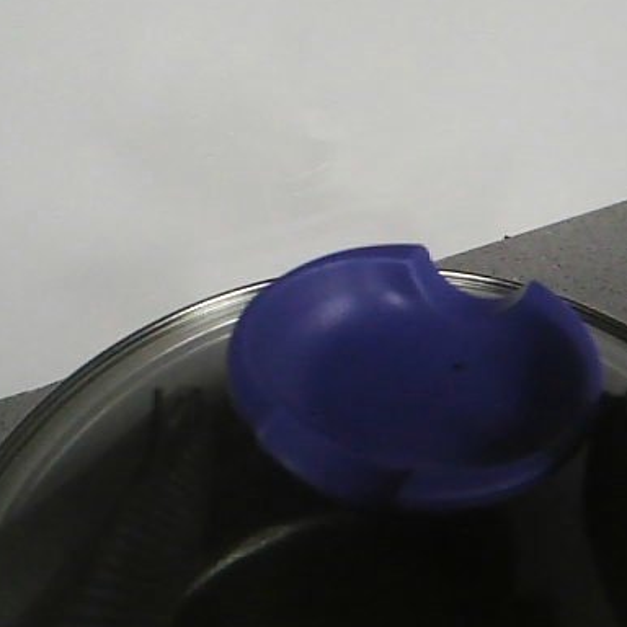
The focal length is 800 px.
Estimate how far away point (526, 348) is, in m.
0.126
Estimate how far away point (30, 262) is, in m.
0.367
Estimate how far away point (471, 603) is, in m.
0.170
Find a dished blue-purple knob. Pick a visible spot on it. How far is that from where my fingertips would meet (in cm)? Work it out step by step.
Where the fingertips would meet: pixel (401, 446), depth: about 11.6 cm
Dished blue-purple knob: pixel (400, 389), depth: about 12.4 cm
Forward = object depth - fingertip depth = 12.4 - 11.6 = 0.8 cm
Right of the fingertips: about 0.0 cm
Down from the fingertips: about -0.6 cm
Straight-line distance = sqrt(forward^2 + right^2 + down^2) = sqrt(0.8^2 + 0.0^2 + (-0.6)^2) = 1.0 cm
